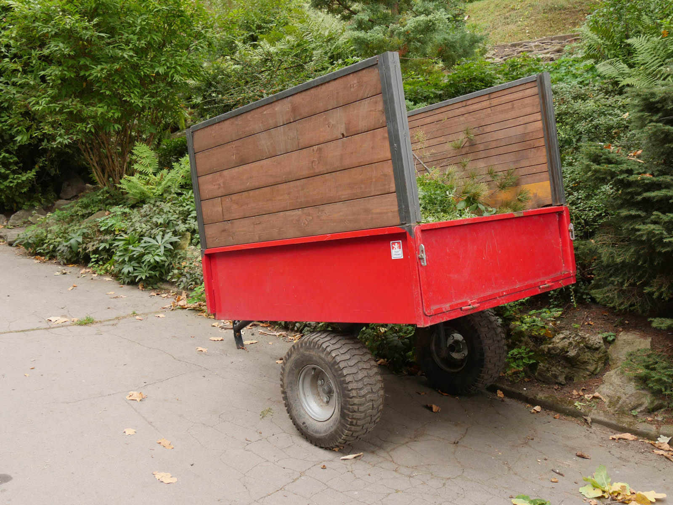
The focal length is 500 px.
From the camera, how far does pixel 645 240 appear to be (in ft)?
11.9

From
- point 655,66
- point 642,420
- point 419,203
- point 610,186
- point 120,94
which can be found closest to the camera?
point 419,203

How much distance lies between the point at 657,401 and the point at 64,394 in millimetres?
4406

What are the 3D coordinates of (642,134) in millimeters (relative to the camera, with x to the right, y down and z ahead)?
(2251, -866, 3701)

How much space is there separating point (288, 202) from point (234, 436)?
166cm

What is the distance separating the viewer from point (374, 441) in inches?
136

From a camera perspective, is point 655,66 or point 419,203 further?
point 655,66

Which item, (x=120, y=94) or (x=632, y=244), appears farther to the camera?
(x=120, y=94)

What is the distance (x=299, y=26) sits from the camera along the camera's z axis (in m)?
12.1

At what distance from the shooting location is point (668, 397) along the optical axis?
349 centimetres

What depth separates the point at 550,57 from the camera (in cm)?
1105

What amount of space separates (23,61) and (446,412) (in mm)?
9457

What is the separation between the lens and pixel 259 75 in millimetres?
10250

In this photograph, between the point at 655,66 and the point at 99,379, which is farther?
the point at 655,66

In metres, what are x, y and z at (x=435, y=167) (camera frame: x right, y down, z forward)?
(0.89, -0.76, 4.52)

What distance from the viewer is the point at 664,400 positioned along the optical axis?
3508 millimetres

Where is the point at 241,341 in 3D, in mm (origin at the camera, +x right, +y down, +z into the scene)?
(-974, 917, 5156)

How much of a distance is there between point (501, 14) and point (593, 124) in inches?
708

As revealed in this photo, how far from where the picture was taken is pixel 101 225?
327 inches

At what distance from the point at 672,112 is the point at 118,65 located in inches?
318

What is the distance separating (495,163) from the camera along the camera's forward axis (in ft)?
13.9

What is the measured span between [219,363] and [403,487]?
2.47 m

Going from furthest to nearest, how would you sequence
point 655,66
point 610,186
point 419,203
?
point 655,66 > point 610,186 > point 419,203
